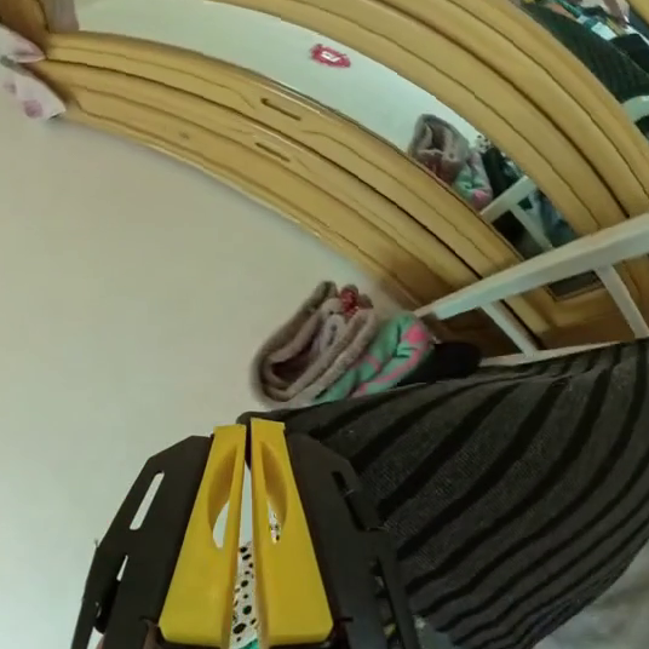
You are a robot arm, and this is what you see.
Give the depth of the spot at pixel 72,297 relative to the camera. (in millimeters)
874 millimeters
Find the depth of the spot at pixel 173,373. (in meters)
0.931 meters
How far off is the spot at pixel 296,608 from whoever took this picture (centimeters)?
5.0 centimeters
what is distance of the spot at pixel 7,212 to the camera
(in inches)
33.6 inches
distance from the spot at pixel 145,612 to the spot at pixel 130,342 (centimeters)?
101.7 centimeters
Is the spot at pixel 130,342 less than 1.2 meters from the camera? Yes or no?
yes
